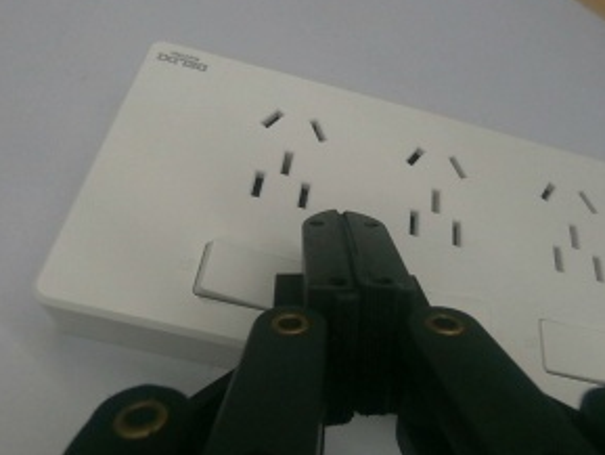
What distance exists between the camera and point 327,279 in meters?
0.078

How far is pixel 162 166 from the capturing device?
0.383 feet

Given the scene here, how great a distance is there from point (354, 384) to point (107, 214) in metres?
0.070

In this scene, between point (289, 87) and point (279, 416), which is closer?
point (279, 416)

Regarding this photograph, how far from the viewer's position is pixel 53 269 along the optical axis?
9.9 cm

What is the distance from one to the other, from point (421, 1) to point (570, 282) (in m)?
0.157

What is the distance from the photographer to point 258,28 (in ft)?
0.611

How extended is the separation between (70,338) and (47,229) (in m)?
0.033

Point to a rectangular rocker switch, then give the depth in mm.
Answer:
(233, 273), 106 mm

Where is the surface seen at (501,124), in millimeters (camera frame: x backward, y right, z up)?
(-192, 83, 43)

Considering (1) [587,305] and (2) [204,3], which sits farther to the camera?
(2) [204,3]

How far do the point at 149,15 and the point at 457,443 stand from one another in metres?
0.181

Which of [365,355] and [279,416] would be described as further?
[365,355]

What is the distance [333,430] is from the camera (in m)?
0.118

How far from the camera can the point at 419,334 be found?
6.9 centimetres

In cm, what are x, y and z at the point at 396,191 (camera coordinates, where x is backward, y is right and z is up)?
(-12.9, 2.6, 1.0)

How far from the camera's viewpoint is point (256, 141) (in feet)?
0.417

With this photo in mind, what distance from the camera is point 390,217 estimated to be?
125mm
